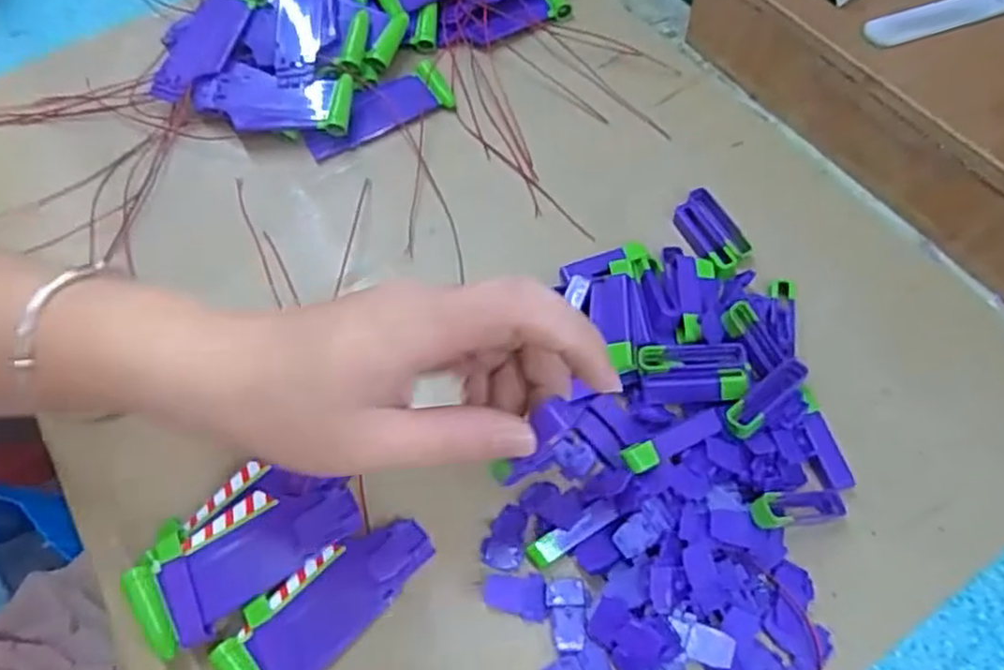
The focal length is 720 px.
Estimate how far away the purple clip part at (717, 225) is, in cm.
36.6
